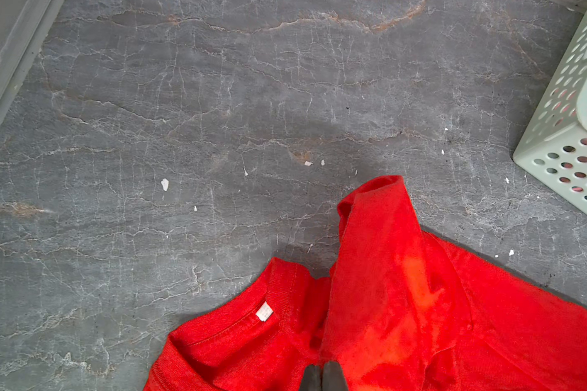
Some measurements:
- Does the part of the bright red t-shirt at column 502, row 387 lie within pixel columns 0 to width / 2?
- No.
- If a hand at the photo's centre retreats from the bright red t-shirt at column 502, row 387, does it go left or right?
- Left.
